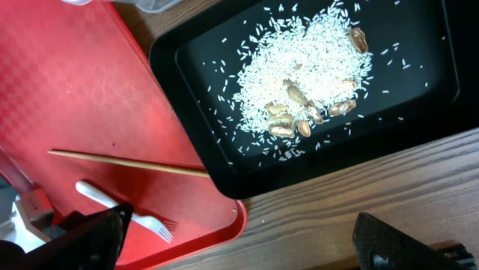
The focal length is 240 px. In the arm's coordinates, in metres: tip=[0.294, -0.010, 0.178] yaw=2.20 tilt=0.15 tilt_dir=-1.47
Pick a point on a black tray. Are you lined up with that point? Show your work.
Black tray: pixel (412, 23)
Spot straight below the gripper: (260, 108)
Offset right in the picture: about 0.135 m
Offset up in the picture: about 0.084 m
Picture right, in the arm's axes = (cos(yaw), sin(yaw)) = (cos(2.20), sin(2.20)) = (-0.589, 0.808)
Picture up, in the arm's axes = (-sin(yaw), cos(yaw)) = (-0.808, -0.589)
Move = offset right * picture right + offset up * picture up = 0.135 * (-0.589, 0.808) + 0.084 * (-0.808, -0.589) = (-0.147, 0.060) m
Target = tip + move = (0.294, -0.010) + (-0.147, 0.060) = (0.147, 0.050) m
Length of the move = sqrt((-0.147)^2 + 0.060^2) = 0.159 m
Lined up (within 0.02 m)? 0.159 >= 0.02, so no
